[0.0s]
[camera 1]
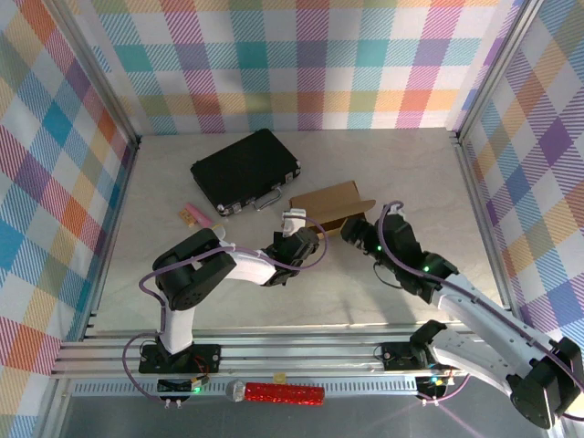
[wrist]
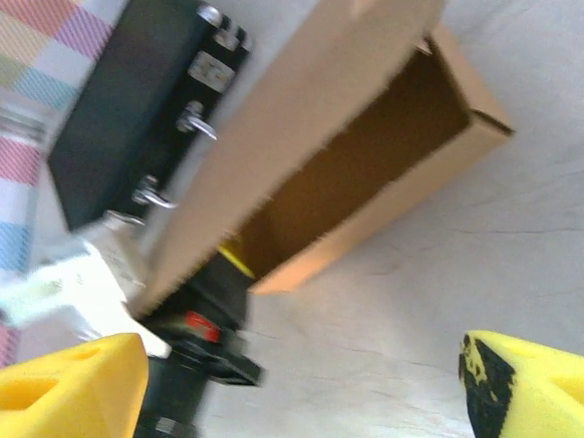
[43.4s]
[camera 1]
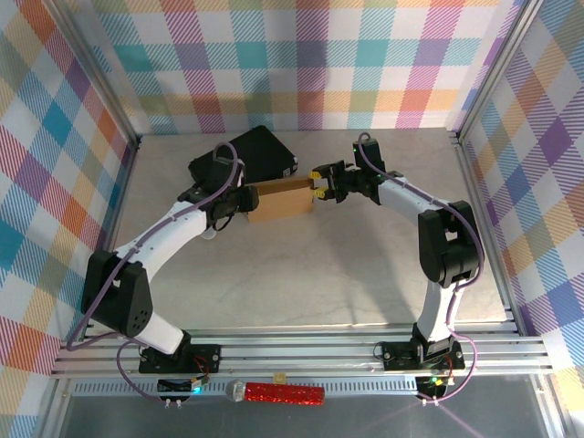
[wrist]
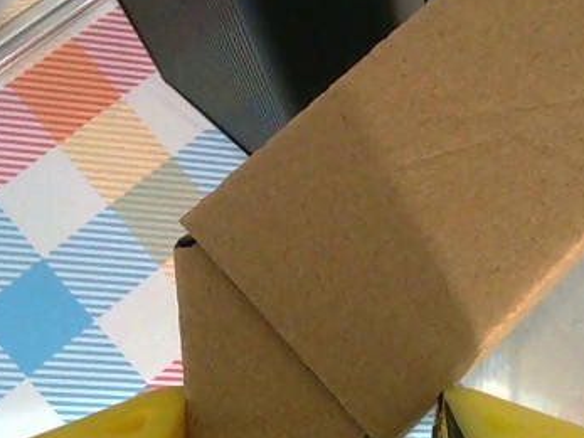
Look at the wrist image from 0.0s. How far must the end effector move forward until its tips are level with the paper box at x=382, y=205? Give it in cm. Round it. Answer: About 14 centimetres.
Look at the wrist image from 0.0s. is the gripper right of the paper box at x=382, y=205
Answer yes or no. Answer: No.
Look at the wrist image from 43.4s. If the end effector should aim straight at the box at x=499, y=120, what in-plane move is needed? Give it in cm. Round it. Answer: 3 centimetres to the right, 4 centimetres up.
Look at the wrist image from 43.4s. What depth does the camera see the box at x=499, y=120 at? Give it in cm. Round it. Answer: About 10 centimetres.
